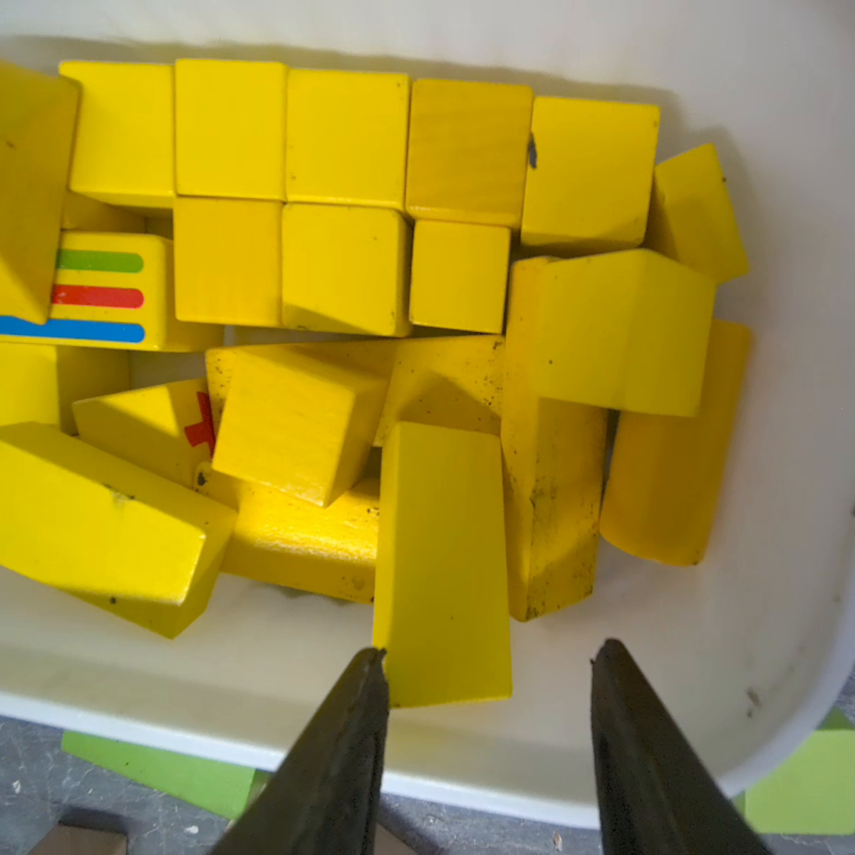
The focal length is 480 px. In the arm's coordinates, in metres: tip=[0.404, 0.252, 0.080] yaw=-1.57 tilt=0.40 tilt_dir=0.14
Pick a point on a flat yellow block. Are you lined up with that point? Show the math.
Flat yellow block: at (439, 563)
Going straight down, the gripper lands at: (488, 659)
Error right in the picture ≈ -0.012 m
Error up in the picture ≈ 0.018 m
Picture right, in the arm's axes = (cos(yaw), sin(yaw)) = (cos(-1.57), sin(-1.57)) = (0.001, -1.000)
Picture up, in the arm's axes = (-sin(yaw), cos(yaw)) = (1.000, 0.001)
Move = error right × picture right + error up × picture up = -0.012 × (0.001, -1.000) + 0.018 × (1.000, 0.001) = (0.018, 0.012) m
Target = tip + move = (0.404, 0.252) + (0.018, 0.012) = (0.422, 0.264) m
Distance to move = √(0.018² + 0.012²) = 0.022 m
Lined up (within 0.02 m)? 0.022 ≥ 0.02, so no
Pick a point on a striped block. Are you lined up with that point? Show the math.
Striped block: at (100, 296)
Going straight down, the gripper lands at: (488, 659)
Error right in the picture ≈ -0.106 m
Error up in the picture ≈ 0.076 m
Picture right, in the arm's axes = (cos(yaw), sin(yaw)) = (cos(-1.57), sin(-1.57)) = (0.001, -1.000)
Picture up, in the arm's axes = (-sin(yaw), cos(yaw)) = (1.000, 0.001)
Move = error right × picture right + error up × picture up = -0.106 × (0.001, -1.000) + 0.076 × (1.000, 0.001) = (0.076, 0.106) m
Target = tip + move = (0.404, 0.252) + (0.076, 0.106) = (0.480, 0.358) m
Distance to move = √(0.076² + 0.106²) = 0.130 m
Lined up (within 0.02 m)? 0.130 ≥ 0.02, so no
